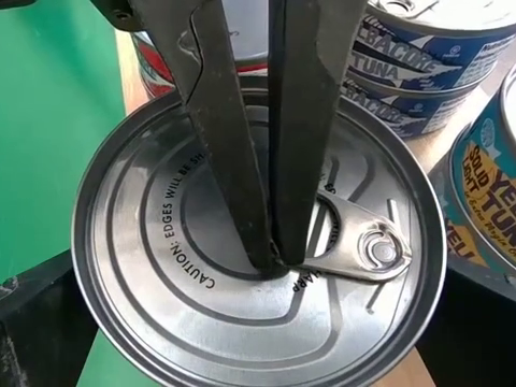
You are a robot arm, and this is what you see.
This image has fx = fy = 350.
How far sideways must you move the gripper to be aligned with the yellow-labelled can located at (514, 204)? 3 in to the right.
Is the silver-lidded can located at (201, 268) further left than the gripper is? Yep.
